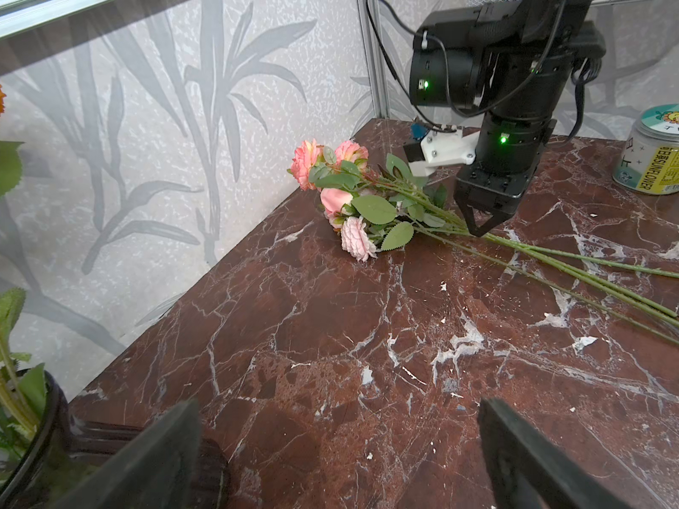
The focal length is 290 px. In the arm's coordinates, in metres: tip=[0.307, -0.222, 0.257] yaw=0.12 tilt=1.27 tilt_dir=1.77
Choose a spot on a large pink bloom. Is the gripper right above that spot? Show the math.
Large pink bloom: at (356, 242)
Spot straight below the gripper: (409, 508)
Offset right in the picture ≈ -0.024 m
Offset up in the picture ≈ 0.291 m
Picture right, in the arm's axes = (cos(yaw), sin(yaw)) = (cos(0.12), sin(0.12)) = (0.993, 0.120)
Picture up, in the arm's axes = (-sin(yaw), cos(yaw)) = (-0.120, 0.993)
Move = offset right · picture right + offset up · picture up = -0.024 · (0.993, 0.120) + 0.291 · (-0.120, 0.993) = (-0.059, 0.286) m
Goal = tip + move = (0.307, -0.222) + (-0.059, 0.286) = (0.248, 0.064) m
Distance to move = √((-0.059)² + 0.286²) = 0.292 m
Lined up (within 0.02 m)? 0.292 ≥ 0.02, so no
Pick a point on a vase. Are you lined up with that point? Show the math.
Vase: at (73, 444)
Spot straight below the gripper: (409, 508)
Offset right in the picture ≈ -0.214 m
Offset up in the picture ≈ 0.023 m
Picture right, in the arm's axes = (cos(yaw), sin(yaw)) = (cos(0.12), sin(0.12)) = (0.993, 0.120)
Picture up, in the arm's axes = (-sin(yaw), cos(yaw)) = (-0.120, 0.993)
Move = offset right · picture right + offset up · picture up = -0.214 · (0.993, 0.120) + 0.023 · (-0.120, 0.993) = (-0.215, -0.003) m
Goal = tip + move = (0.307, -0.222) + (-0.215, -0.003) = (0.092, -0.225) m
Distance to move = √((-0.215)² + (-0.003)²) = 0.215 m
Lined up (within 0.02 m)? 0.215 ≥ 0.02, so no
